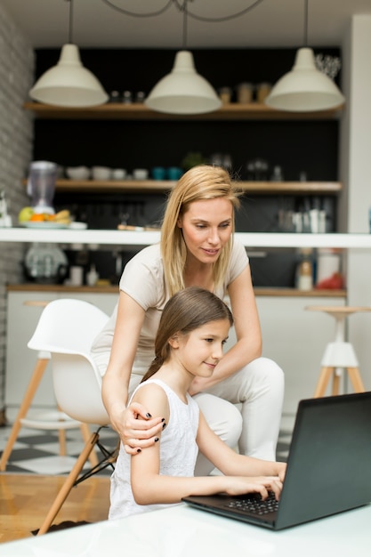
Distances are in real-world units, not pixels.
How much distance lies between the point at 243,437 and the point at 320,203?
4101 mm

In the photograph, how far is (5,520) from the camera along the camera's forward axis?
101 inches

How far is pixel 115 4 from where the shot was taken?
4891 mm

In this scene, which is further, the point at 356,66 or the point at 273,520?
the point at 356,66

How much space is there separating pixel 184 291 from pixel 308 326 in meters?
3.37

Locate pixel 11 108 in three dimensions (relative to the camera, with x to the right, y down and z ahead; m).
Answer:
(-1.19, -1.15, 5.29)

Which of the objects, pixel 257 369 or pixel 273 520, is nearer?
pixel 273 520

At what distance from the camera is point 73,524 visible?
96.3 inches

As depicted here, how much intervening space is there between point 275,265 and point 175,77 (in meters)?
2.04

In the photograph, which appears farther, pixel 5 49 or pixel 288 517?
pixel 5 49

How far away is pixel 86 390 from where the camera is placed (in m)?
2.17

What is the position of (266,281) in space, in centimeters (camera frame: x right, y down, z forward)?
(62, 2, 594)

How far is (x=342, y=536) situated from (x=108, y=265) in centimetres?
507

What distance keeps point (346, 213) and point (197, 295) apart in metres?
3.88

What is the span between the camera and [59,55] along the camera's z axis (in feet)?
19.5

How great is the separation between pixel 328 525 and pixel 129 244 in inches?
78.3

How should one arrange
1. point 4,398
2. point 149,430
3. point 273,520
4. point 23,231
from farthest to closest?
point 4,398 > point 23,231 > point 149,430 > point 273,520

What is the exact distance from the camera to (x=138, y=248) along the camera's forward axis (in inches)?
132

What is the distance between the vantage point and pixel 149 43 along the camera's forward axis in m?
5.79

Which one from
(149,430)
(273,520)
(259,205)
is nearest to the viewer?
(273,520)

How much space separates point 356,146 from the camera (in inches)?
204

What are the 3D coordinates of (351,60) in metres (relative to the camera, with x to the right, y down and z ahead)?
(1.10, -1.45, 5.16)

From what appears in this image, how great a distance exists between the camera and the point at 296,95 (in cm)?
460
